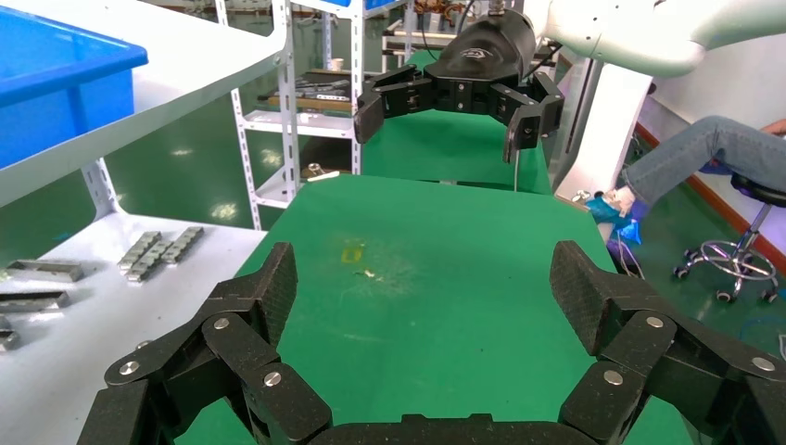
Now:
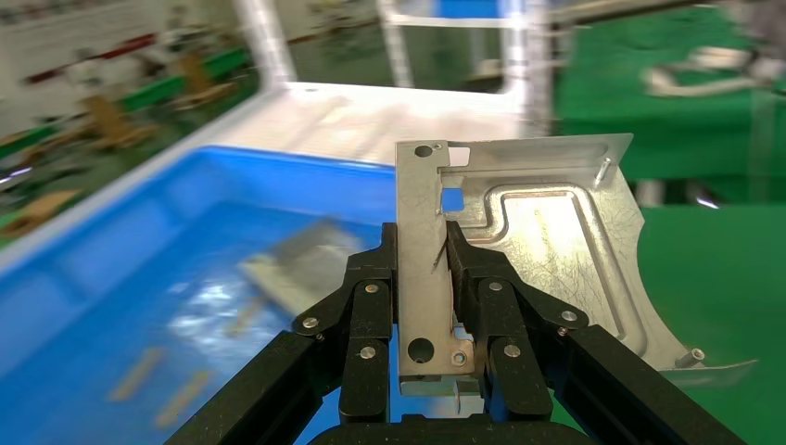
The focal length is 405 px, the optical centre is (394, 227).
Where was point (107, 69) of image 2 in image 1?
out of view
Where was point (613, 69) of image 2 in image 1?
hidden
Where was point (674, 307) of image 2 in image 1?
[391, 253]
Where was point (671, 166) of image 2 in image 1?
[459, 170]
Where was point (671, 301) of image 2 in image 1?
[391, 249]
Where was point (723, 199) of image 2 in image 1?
hidden
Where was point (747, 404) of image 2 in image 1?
[413, 322]
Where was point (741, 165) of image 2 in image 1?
[509, 176]
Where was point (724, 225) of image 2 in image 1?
[454, 198]
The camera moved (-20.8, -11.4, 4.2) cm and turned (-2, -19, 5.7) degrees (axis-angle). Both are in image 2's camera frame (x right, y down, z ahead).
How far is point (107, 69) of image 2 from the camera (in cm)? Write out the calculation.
Match in image 1: out of view, so can't triangulate
Depth ≈ 360.7 cm
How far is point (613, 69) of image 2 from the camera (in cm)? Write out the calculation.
Match in image 1: hidden, so can't triangulate
Depth ≈ 149.4 cm
